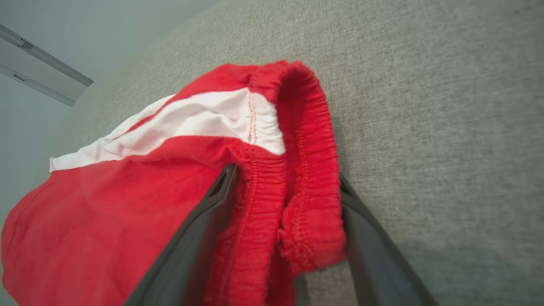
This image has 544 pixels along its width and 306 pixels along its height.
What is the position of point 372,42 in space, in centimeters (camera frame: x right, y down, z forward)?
(5.3, -5.7, 10.7)

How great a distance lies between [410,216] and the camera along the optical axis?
0.237 feet

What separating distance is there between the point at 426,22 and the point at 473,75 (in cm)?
3.7

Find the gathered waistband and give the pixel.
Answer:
[315, 140]

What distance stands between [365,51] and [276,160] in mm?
75

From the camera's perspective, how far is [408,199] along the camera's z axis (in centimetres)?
7.4

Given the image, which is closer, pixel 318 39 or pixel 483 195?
pixel 483 195

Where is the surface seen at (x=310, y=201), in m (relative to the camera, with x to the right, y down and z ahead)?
(0.014, 0.019, 0.078)

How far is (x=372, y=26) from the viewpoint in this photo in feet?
0.367

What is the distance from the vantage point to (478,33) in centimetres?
8.4

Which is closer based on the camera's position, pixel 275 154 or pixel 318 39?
pixel 275 154

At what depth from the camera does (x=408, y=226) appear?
0.071 m

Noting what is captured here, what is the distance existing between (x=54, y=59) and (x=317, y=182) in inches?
39.63

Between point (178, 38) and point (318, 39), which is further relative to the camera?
point (178, 38)

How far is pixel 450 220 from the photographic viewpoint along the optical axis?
6.7 centimetres

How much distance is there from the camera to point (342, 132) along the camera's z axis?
0.096m

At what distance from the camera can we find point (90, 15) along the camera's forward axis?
534 millimetres

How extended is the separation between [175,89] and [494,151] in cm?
20.9
